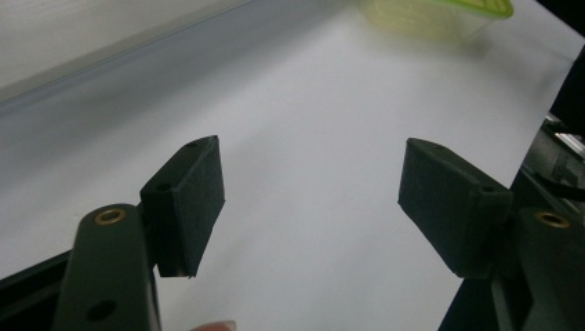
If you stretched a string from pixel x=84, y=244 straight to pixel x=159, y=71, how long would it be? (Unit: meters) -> Best guess: 0.172 m.
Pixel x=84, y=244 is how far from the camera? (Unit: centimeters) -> The camera is 6.1 cm from pixel x=84, y=244.
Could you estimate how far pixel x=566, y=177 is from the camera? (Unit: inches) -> Somewhere near 54.3 in.
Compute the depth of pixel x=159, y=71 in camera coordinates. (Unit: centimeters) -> It's about 20.5 cm away.
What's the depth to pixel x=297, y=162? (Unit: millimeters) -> Around 208 mm.
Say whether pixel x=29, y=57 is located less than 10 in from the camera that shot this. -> Yes.
